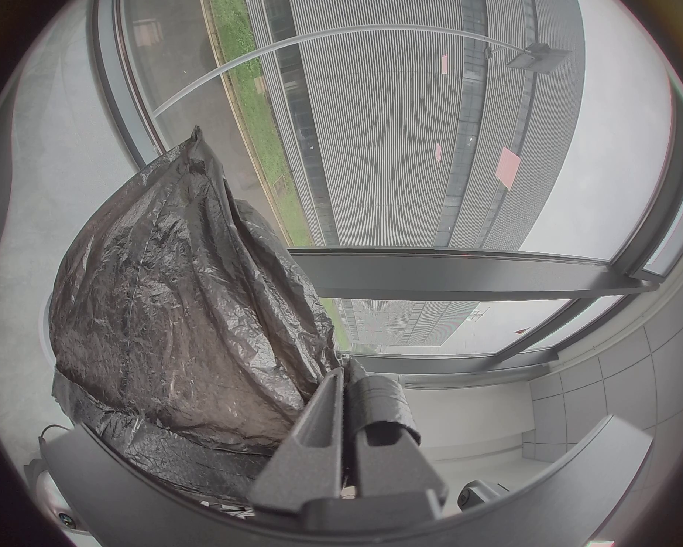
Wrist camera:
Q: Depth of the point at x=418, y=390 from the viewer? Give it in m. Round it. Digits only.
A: 1.85
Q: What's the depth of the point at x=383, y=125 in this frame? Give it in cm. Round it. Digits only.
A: 37
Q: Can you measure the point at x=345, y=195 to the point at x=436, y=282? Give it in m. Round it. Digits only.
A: 0.39
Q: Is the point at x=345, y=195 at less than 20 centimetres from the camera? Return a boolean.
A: false
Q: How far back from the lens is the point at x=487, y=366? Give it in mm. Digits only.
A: 1541
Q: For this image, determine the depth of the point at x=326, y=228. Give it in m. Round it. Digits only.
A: 0.64
